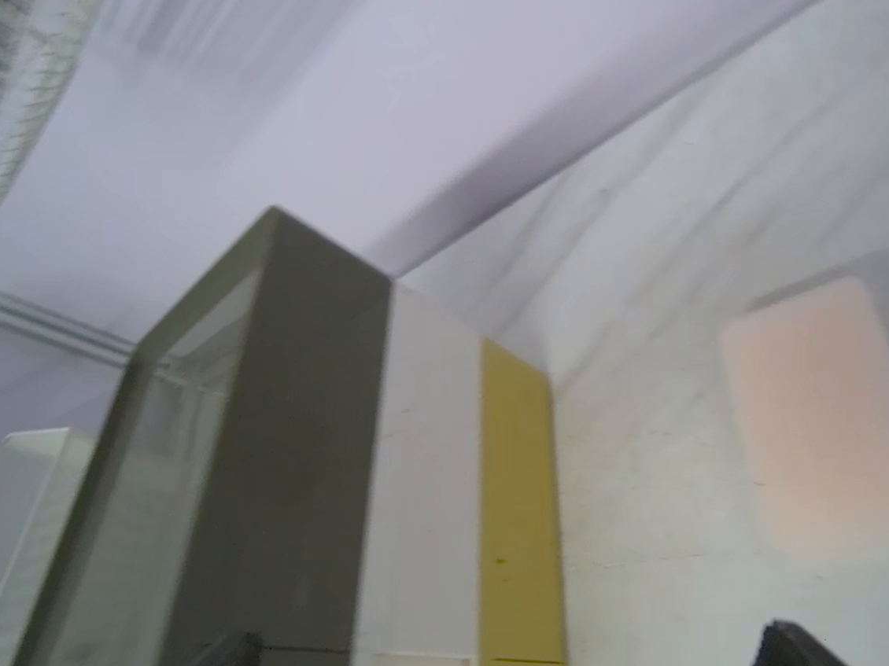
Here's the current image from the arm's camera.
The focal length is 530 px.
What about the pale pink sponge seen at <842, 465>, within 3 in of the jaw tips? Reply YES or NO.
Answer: NO
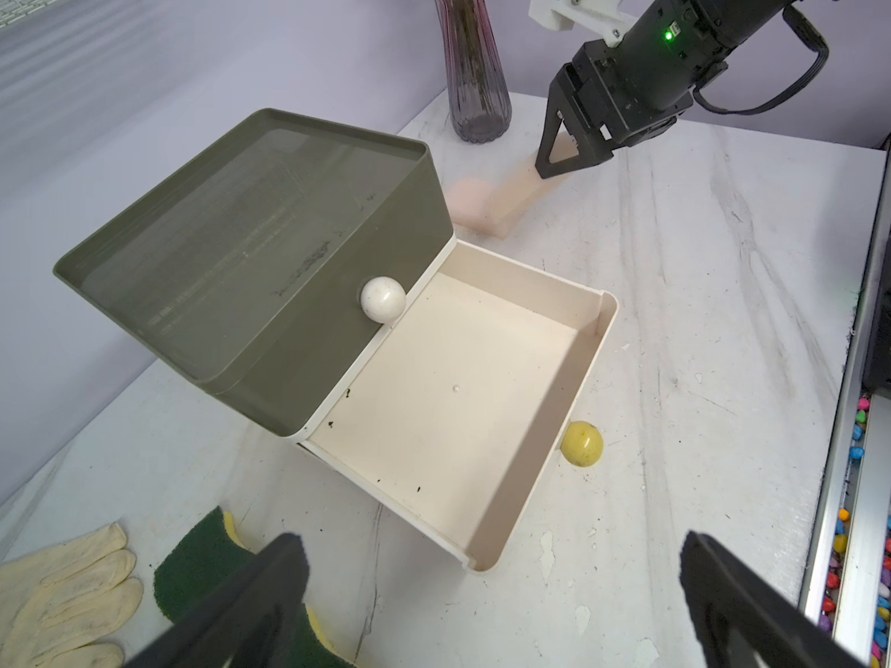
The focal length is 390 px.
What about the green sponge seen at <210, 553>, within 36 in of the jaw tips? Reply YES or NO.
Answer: YES
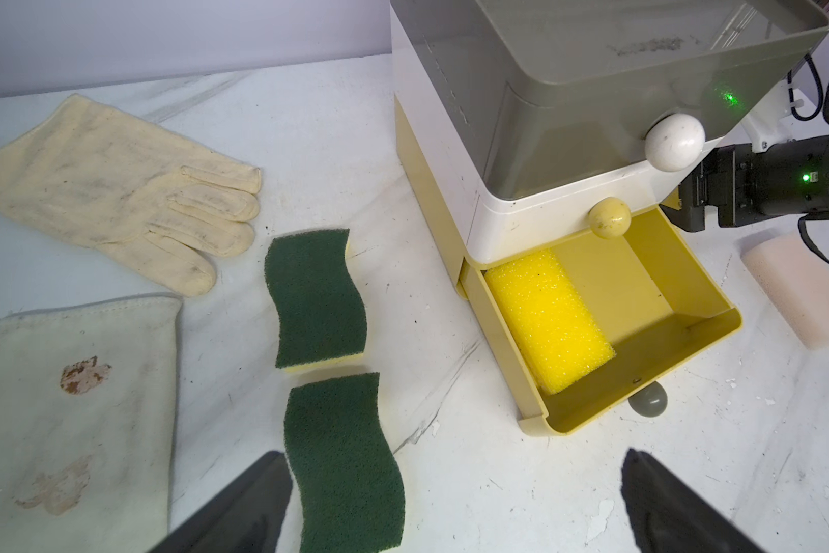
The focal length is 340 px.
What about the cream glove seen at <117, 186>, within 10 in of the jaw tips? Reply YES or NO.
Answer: NO
